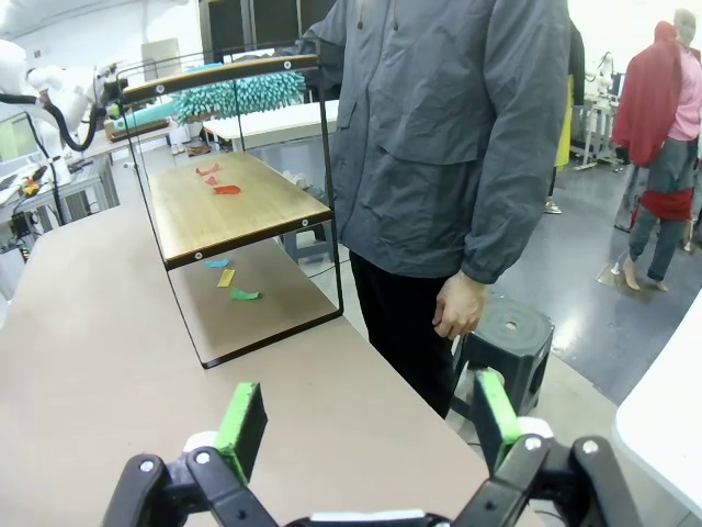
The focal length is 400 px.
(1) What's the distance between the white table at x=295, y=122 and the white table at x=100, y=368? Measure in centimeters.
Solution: 157.6 cm
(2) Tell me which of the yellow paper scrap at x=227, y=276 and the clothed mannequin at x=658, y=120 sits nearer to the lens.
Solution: the yellow paper scrap
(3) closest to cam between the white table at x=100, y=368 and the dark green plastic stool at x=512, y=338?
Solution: the white table
